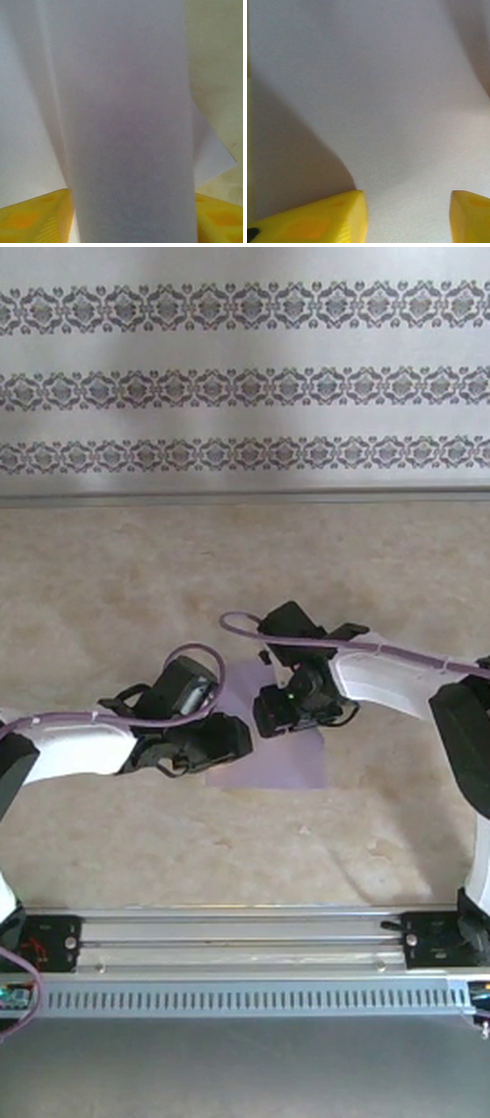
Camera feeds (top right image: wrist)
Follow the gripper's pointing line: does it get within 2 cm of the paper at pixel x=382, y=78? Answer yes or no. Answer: No.
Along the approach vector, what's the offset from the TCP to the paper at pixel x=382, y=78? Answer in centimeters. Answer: About 1.5 cm.
